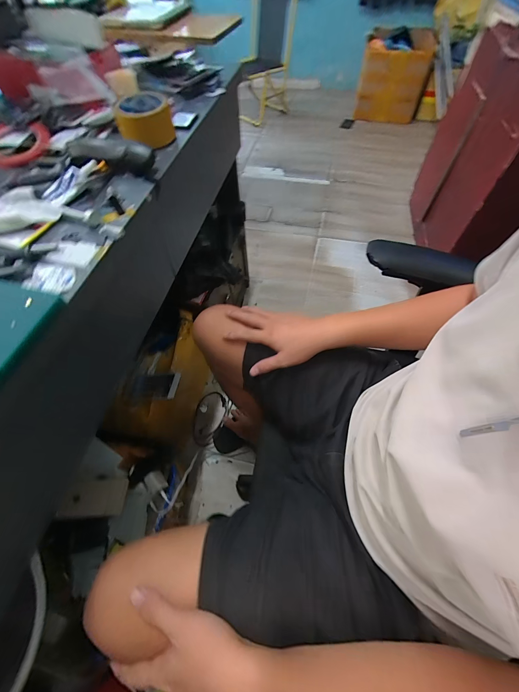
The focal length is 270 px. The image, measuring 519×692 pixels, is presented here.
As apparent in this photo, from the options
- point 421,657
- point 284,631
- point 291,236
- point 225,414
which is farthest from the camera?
point 291,236

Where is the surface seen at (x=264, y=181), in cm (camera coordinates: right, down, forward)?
(3.4, -105.7, 174.6)

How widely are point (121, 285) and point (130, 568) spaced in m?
0.49

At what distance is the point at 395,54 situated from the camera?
185.4cm

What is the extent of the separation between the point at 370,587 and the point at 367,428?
0.18m

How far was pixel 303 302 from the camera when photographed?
1248mm

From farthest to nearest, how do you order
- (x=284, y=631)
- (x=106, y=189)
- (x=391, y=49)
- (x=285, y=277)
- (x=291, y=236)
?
(x=391, y=49) > (x=291, y=236) > (x=285, y=277) > (x=106, y=189) > (x=284, y=631)

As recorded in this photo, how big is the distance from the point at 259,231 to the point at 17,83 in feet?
3.59

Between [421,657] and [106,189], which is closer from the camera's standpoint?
[421,657]

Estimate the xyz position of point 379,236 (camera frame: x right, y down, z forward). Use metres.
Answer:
(0.642, -0.586, 1.449)

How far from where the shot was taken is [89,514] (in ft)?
1.92

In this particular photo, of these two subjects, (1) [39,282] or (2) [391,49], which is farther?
(2) [391,49]

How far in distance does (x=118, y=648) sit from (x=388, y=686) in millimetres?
289

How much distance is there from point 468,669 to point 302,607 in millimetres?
159

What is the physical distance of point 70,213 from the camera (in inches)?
14.68

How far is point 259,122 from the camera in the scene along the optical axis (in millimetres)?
2256

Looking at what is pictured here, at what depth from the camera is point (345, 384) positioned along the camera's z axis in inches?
18.05

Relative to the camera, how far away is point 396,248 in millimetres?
477

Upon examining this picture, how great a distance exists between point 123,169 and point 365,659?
2.310ft

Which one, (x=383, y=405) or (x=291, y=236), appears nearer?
(x=383, y=405)

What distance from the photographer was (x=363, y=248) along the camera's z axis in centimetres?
137.5

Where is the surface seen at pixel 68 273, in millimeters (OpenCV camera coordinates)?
(-231, -88, 327)

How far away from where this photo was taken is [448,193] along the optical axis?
111.4 centimetres
